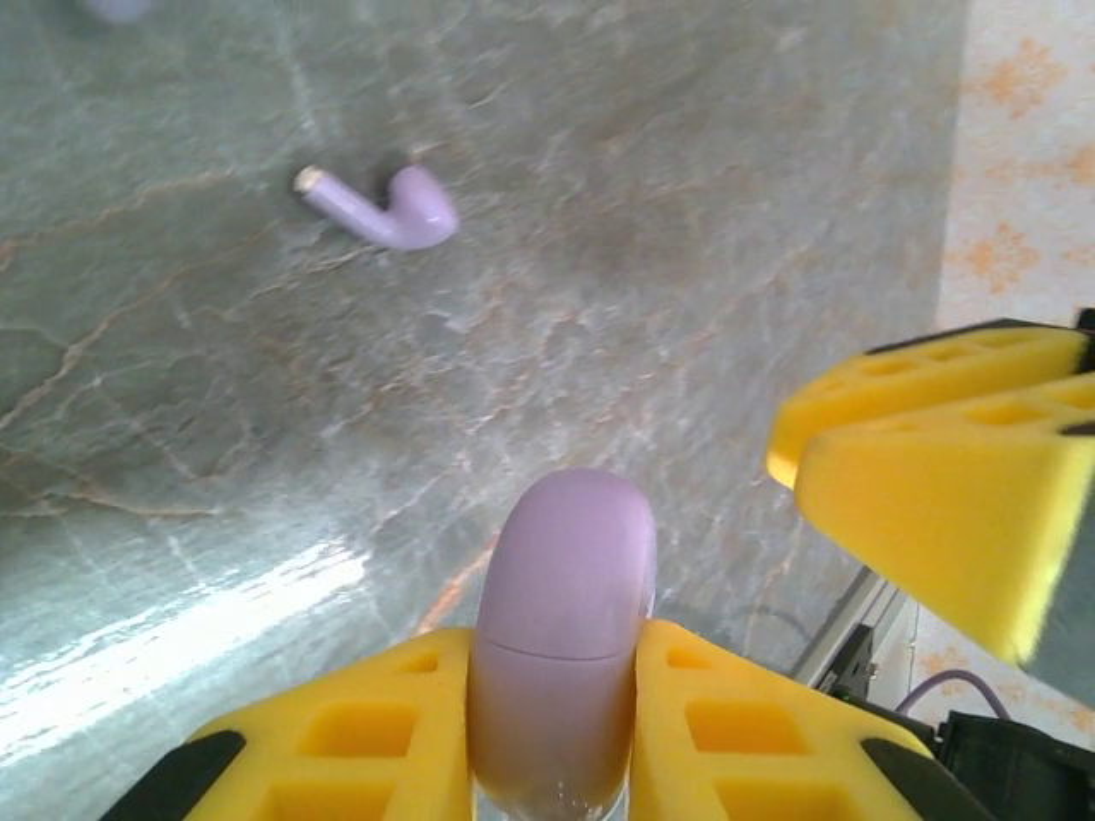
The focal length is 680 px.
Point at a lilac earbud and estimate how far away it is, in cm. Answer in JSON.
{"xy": [420, 221], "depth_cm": 13.4}
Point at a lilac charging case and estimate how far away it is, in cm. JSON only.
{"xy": [568, 590], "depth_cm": 7.8}
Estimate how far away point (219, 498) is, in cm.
12.1
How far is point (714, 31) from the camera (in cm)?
23.0
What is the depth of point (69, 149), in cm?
9.7
